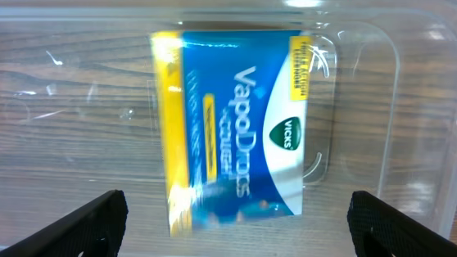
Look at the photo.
### Estimate how far the container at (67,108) sits to the left or right of the gripper tips. Report lengths in cm. Use signs: + is left.
+12.5

### How far is the container beyond where the jaws currently end, along the gripper axis, in cm?
10.7

